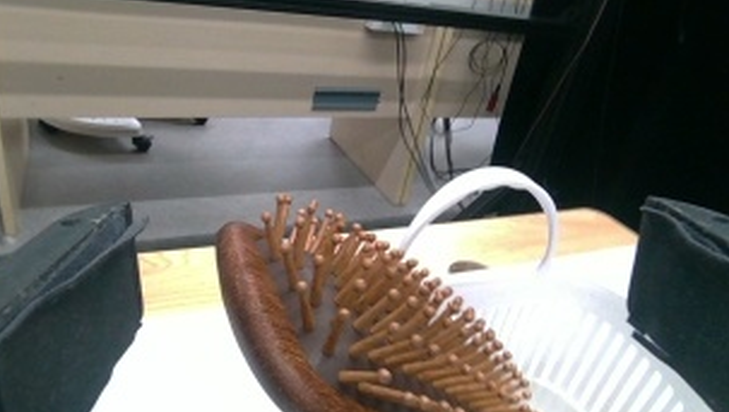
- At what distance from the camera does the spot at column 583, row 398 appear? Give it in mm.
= 283
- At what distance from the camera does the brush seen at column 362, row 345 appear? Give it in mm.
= 129
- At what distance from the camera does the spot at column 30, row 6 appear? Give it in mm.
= 1039
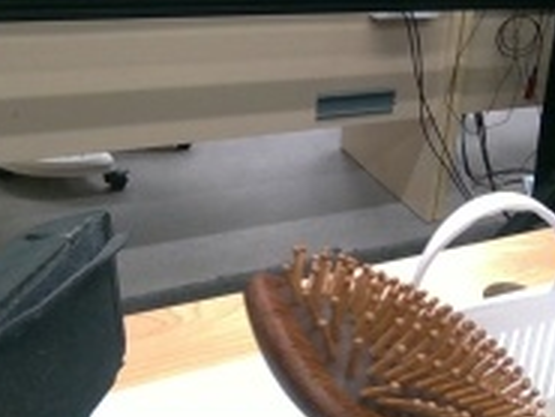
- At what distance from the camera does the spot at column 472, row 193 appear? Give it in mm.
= 1777
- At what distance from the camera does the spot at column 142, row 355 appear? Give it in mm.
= 442
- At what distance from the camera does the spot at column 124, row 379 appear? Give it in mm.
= 421
